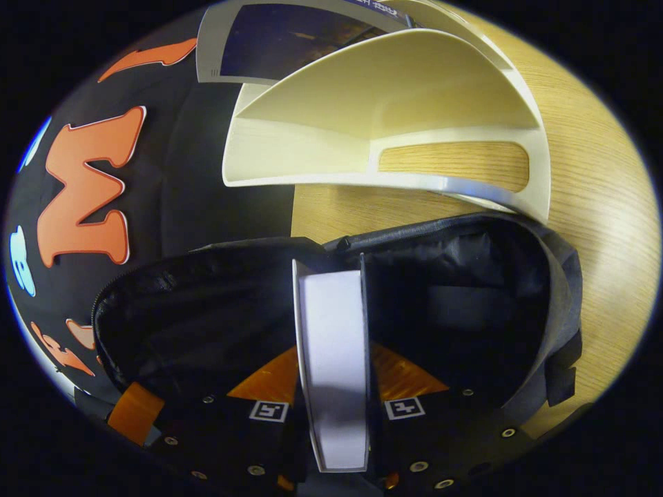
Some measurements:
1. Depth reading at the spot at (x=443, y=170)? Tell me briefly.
Maybe 179 mm.
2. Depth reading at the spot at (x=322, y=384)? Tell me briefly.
Maybe 96 mm.
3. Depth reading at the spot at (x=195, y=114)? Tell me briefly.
Maybe 299 mm.
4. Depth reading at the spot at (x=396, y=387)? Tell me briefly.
Maybe 79 mm.
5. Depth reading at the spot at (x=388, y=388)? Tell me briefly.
Maybe 79 mm.
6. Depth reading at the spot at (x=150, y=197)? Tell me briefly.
Maybe 306 mm.
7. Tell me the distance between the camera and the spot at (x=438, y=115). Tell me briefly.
The camera is 145 mm from the spot at (x=438, y=115).
